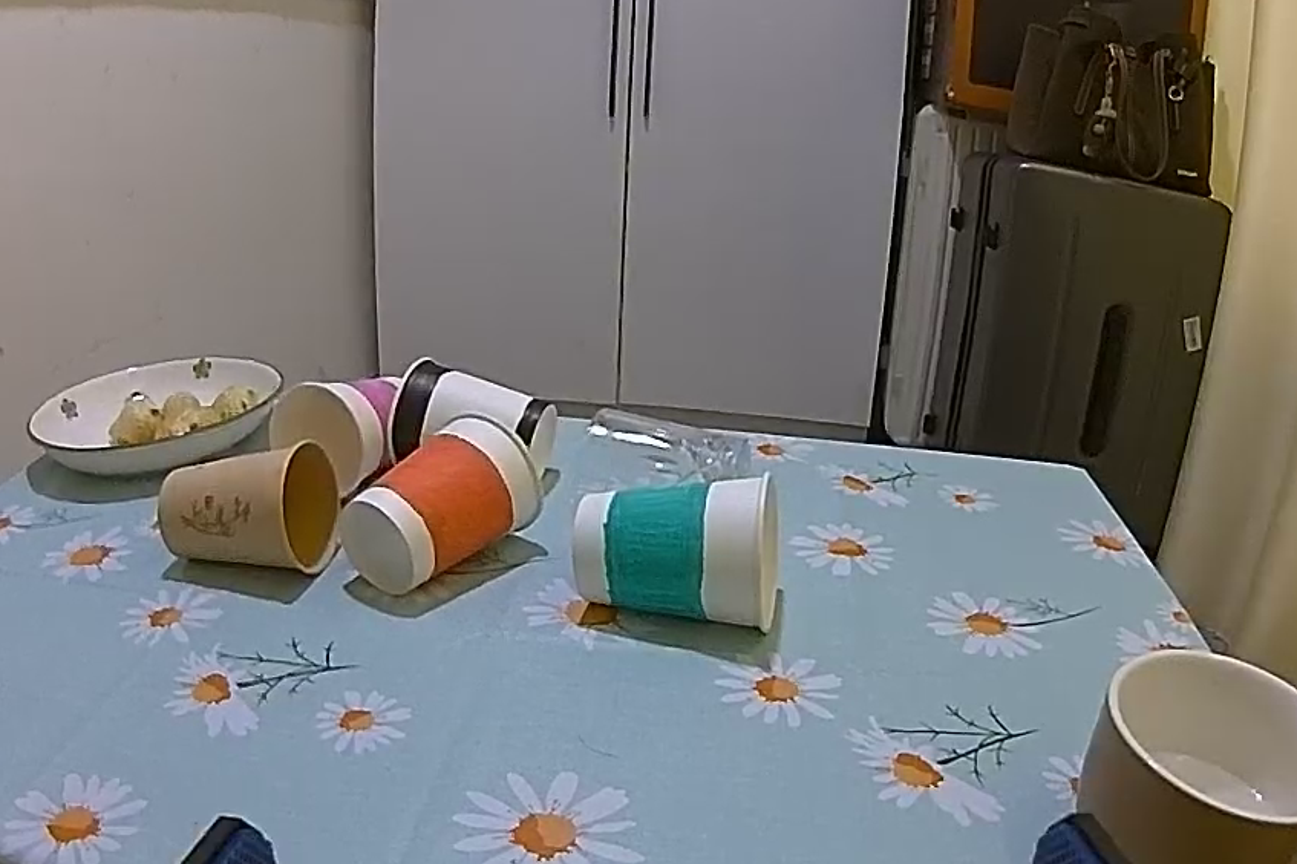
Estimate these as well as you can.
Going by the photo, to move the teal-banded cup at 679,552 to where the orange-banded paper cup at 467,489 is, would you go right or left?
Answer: left
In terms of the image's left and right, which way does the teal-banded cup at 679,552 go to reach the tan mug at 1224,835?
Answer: right
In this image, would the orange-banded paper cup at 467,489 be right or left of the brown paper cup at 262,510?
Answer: right
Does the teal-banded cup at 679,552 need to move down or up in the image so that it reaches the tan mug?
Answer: down
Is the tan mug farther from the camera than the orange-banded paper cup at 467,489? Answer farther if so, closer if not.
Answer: closer
